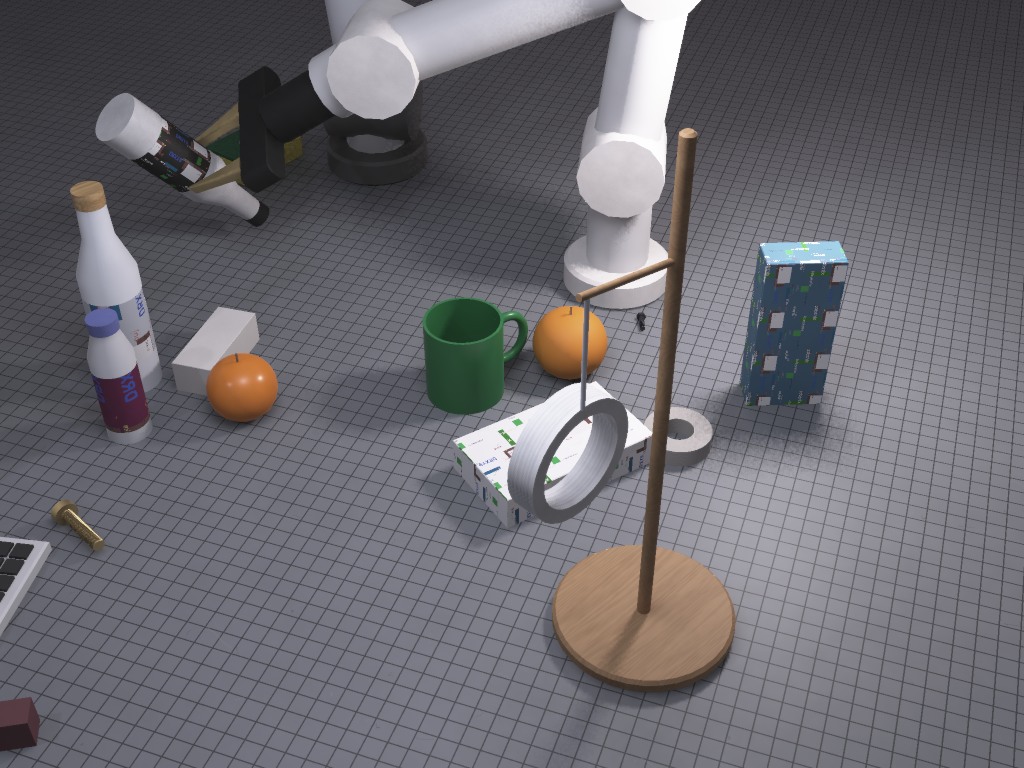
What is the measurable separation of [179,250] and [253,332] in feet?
0.76

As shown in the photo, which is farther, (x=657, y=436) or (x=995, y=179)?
(x=995, y=179)

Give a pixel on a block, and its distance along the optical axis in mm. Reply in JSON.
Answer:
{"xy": [214, 347], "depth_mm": 1308}

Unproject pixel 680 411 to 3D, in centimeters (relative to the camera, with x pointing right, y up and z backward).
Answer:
(17.0, -2.8, -125.1)

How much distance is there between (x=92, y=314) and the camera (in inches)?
46.31

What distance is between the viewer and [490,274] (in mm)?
1479

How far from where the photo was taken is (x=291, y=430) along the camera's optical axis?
49.58 inches

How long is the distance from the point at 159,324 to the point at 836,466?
2.478 ft

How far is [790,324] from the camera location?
4.009 feet

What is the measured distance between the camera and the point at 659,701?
998 millimetres

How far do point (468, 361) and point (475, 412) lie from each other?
0.222ft

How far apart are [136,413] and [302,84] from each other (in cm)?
39.7

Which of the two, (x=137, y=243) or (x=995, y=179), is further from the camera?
(x=995, y=179)

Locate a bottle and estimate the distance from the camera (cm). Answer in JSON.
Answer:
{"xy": [116, 379], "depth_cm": 119.3}

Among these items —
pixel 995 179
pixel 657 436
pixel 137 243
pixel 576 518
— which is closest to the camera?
pixel 657 436

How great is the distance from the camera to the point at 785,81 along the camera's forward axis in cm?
188.5

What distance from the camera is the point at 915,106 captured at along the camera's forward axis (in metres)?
1.82

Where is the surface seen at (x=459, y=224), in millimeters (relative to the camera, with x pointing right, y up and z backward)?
(-66, 202, -1567)

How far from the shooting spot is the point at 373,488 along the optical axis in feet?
3.91
